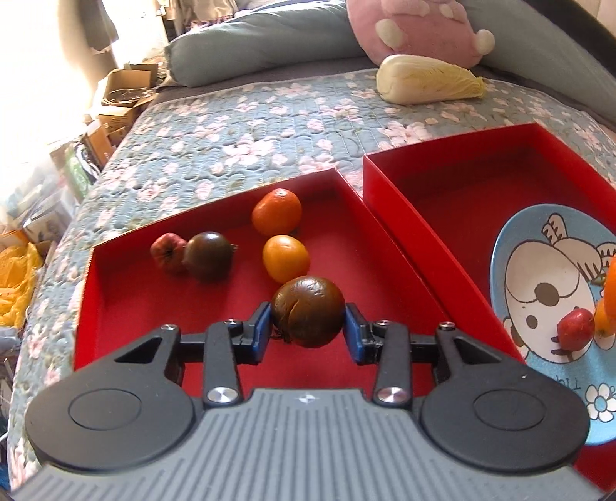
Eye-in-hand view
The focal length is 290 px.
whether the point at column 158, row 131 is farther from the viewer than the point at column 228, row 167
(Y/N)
Y
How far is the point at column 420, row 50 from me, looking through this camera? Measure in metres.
about 0.442 meters
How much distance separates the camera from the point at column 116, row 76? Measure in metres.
about 1.349 meters
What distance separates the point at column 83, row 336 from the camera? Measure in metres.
about 0.157 meters
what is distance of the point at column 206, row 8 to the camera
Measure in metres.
about 1.457 meters
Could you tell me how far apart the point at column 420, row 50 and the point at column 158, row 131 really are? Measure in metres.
about 0.514 meters
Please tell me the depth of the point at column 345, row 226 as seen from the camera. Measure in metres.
about 0.235 meters
